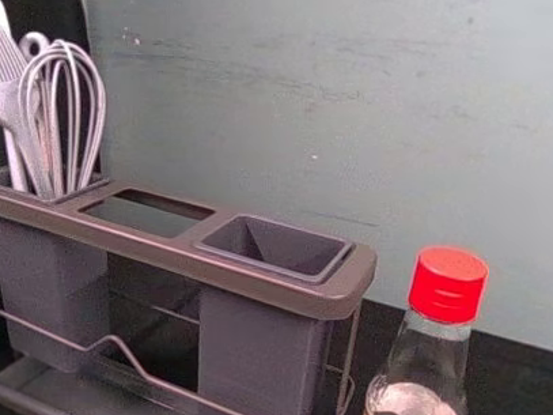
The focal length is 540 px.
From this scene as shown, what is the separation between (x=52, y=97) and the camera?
11.74 inches

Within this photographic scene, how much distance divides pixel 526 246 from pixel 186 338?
1.731ft

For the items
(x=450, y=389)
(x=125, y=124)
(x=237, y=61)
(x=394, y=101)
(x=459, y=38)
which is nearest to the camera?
(x=450, y=389)

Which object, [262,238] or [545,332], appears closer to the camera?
[262,238]

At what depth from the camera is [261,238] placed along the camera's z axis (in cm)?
28.4

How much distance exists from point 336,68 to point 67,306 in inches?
22.58

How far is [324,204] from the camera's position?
854 millimetres

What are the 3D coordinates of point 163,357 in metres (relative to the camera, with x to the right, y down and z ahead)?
(-0.091, 0.121, 0.420)

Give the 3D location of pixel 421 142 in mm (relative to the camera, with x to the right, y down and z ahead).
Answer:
(200, -90, 769)

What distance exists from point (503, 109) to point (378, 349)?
0.41 m

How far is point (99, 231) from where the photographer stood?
0.854 feet

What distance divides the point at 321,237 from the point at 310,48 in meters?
0.57

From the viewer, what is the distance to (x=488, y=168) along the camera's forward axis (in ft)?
2.46

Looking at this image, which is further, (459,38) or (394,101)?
(394,101)

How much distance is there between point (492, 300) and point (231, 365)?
0.64m

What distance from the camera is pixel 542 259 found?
76.1cm

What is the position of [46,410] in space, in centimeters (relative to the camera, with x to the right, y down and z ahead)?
(-14.9, 13.1, 32.8)

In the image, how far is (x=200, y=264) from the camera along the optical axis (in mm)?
240

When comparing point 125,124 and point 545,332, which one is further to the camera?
point 125,124

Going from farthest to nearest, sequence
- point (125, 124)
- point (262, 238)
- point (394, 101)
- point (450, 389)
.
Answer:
1. point (125, 124)
2. point (394, 101)
3. point (262, 238)
4. point (450, 389)

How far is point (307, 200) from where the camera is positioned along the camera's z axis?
0.86 meters

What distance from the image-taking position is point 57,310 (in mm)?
309

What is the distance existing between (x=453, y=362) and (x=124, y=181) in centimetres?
20.5
